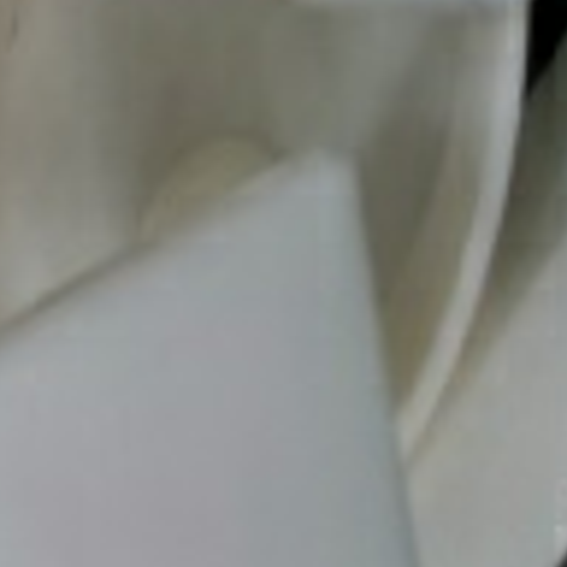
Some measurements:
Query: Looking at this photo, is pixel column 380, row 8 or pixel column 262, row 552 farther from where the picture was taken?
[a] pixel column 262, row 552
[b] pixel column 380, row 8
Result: b
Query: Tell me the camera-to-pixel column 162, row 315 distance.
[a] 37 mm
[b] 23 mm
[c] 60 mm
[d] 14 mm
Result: c
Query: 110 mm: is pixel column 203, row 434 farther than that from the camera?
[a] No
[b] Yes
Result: a
